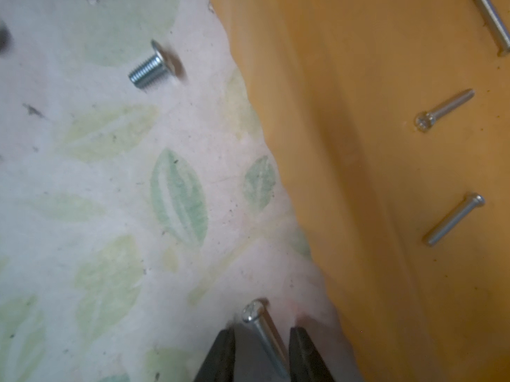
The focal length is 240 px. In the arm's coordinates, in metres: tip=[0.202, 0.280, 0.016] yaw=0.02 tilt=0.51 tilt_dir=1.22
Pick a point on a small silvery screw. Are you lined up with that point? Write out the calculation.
Small silvery screw: at (158, 66)
Going straight down, the gripper lands at: (255, 333)
Offset right in the image ≈ -0.039 m
Offset up in the image ≈ 0.098 m
Image right, in the arm's axes = (cos(yaw), sin(yaw)) = (cos(0.02), sin(0.02)) = (1.000, 0.020)
Image up, in the arm's axes = (-sin(yaw), cos(yaw)) = (-0.020, 1.000)
Move = offset right × image right + offset up × image up = -0.039 × (1.000, 0.020) + 0.098 × (-0.020, 1.000) = (-0.041, 0.097) m
Target = tip + move = (0.202, 0.280) + (-0.041, 0.097) = (0.161, 0.377) m
Distance to move = √((-0.041)² + 0.097²) = 0.105 m
Lined up (within 0.02 m)? 0.105 ≥ 0.02, so no
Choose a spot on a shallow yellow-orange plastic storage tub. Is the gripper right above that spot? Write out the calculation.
Shallow yellow-orange plastic storage tub: at (464, 316)
Going straight down, the gripper lands at: (255, 333)
Offset right in the image ≈ 0.107 m
Offset up in the image ≈ -0.001 m
Image right, in the arm's axes = (cos(yaw), sin(yaw)) = (cos(0.02), sin(0.02)) = (1.000, 0.020)
Image up, in the arm's axes = (-sin(yaw), cos(yaw)) = (-0.020, 1.000)
Move = offset right × image right + offset up × image up = 0.107 × (1.000, 0.020) + (-0.001) × (-0.020, 1.000) = (0.107, 0.001) m
Target = tip + move = (0.202, 0.280) + (0.107, 0.001) = (0.309, 0.281) m
Distance to move = √(0.107² + 0.001²) = 0.107 m
Lined up (within 0.02 m)? 0.107 ≥ 0.02, so no
